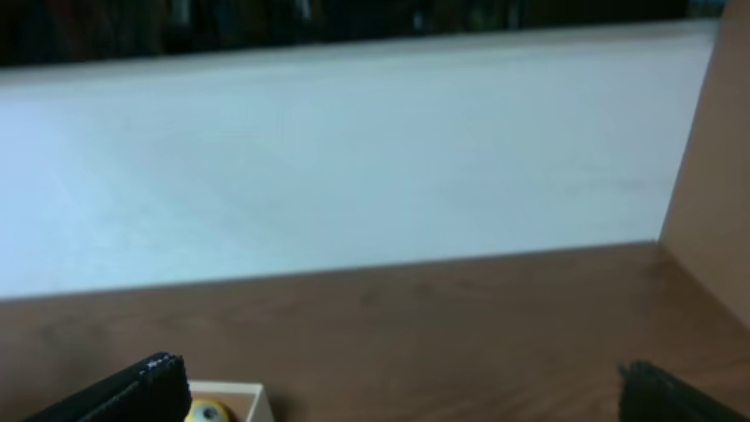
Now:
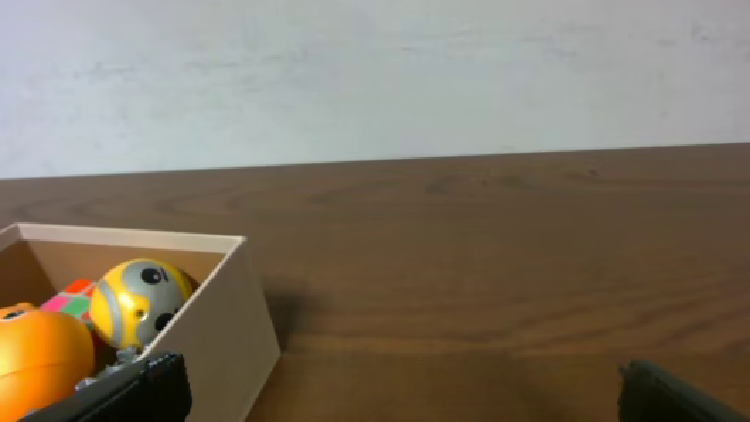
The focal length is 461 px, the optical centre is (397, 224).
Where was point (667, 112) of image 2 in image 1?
[525, 232]
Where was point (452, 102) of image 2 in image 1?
[378, 231]
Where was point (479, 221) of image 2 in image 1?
[399, 328]
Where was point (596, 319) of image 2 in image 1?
[467, 402]
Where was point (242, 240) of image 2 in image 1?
[260, 387]
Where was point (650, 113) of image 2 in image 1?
[514, 233]
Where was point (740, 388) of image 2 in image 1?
out of view
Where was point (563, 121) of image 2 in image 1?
[457, 240]
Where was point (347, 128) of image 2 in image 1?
[303, 250]
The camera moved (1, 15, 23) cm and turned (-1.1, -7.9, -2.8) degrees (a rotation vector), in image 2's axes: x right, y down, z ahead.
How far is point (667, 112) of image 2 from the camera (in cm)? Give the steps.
In image 1: (525, 232)
Lens distortion: small
With the camera's turn undone = (525, 232) rotated by (1.1, 7.9, 2.8) degrees = (596, 231)
Parallax in y = 231 - 112 = 119 px
Pixels from centre = 231 - 224 = 7 px
Depth = (focal length * move down - pixels from centre * move ahead) / parallax = (461 * 15 - 7 * 23) / 119 = (6915 - 161) / 119 = 6754 / 119 = 56.8 cm
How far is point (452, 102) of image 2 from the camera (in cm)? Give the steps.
In image 1: (378, 231)
Lens distortion: small
With the camera's turn undone = (378, 231) rotated by (1.1, 7.9, 2.8) degrees = (442, 223)
Parallax in y = 223 - 102 = 121 px
Pixels from centre = 223 - 224 = -1 px
Depth = (focal length * move down - pixels from centre * move ahead) / parallax = (461 * 15 - (-1) * 23) / 121 = (6915 - (-23)) / 121 = 6938 / 121 = 57.3 cm
